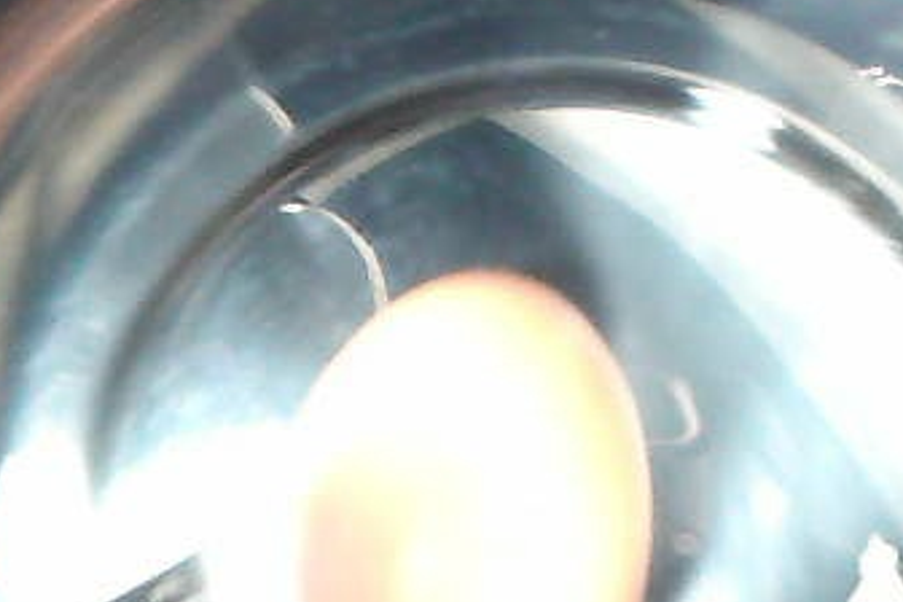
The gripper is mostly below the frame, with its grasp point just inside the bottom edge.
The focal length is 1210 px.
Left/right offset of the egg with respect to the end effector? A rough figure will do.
Left 7 mm
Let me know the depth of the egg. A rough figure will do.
Around 121 mm
